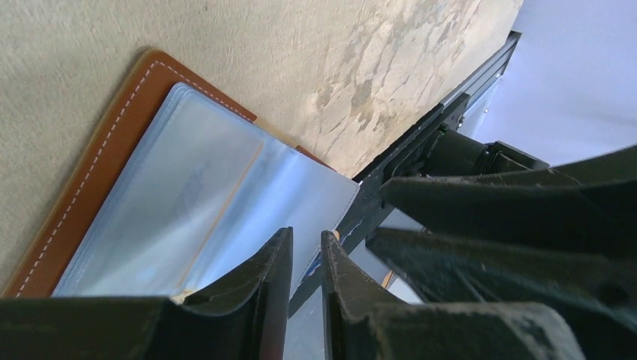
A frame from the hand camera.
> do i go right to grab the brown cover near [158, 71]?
no
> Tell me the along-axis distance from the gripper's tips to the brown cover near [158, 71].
Roughly 1.8 centimetres.
